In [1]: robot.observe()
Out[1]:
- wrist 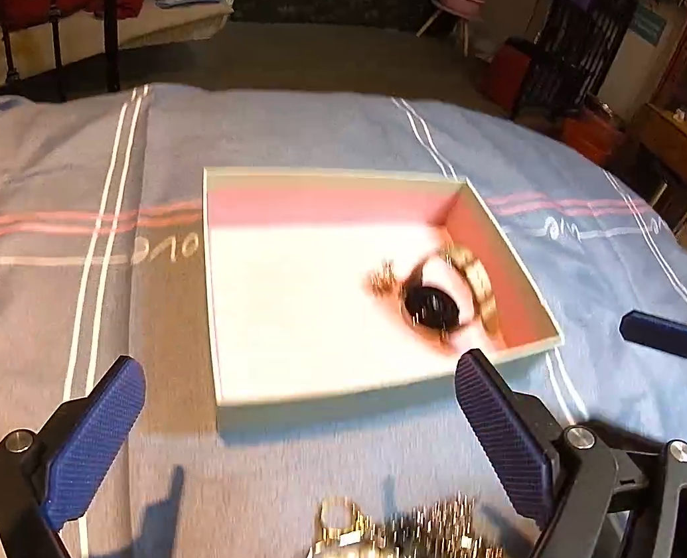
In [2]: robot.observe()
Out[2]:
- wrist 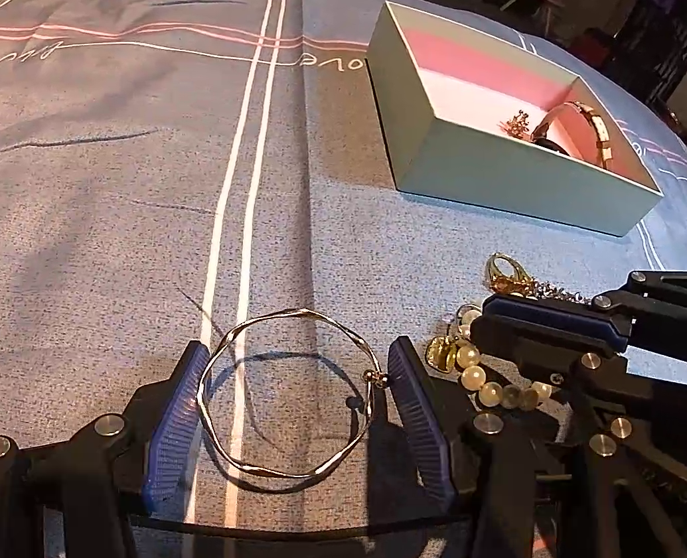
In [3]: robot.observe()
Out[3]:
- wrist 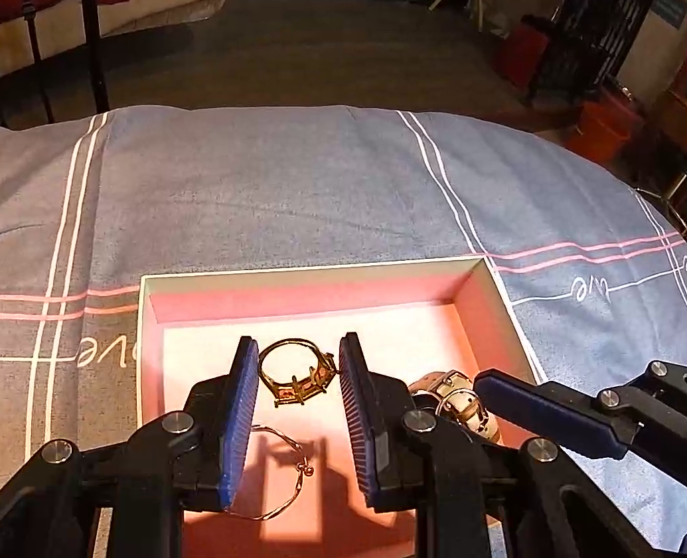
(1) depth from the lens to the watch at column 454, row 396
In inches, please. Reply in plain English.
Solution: The watch at column 454, row 396 sits 7.1 inches from the camera.
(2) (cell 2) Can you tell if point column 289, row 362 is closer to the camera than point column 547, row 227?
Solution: Yes
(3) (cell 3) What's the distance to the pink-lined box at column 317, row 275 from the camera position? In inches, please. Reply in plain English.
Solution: Measured from the camera, the pink-lined box at column 317, row 275 is 8.4 inches away.
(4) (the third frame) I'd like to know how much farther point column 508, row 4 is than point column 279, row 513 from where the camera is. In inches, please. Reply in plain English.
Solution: Along the viewing axis, point column 508, row 4 lies beyond point column 279, row 513 by 82.3 inches.
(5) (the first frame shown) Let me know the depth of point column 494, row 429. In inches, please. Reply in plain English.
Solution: In camera coordinates, point column 494, row 429 has a depth of 3.6 inches.
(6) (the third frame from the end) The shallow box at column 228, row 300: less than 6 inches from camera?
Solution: No
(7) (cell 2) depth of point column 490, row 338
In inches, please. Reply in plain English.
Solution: The camera is separated from point column 490, row 338 by 5.7 inches.
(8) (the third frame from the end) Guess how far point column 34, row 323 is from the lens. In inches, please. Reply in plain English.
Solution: The scene depth at point column 34, row 323 is 7.8 inches.
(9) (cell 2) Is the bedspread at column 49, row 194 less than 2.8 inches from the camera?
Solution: No
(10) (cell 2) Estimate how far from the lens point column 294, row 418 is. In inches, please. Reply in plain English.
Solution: The depth of point column 294, row 418 is 5.2 inches.
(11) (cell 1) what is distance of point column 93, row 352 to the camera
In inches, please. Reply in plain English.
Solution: Looking through the camera, point column 93, row 352 is about 8.0 inches away.
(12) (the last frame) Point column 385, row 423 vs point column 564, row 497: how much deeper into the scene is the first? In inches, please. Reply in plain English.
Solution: The depth gap between point column 564, row 497 and the farther point column 385, row 423 is 1.0 inches.
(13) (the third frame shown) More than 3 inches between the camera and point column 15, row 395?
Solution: Yes
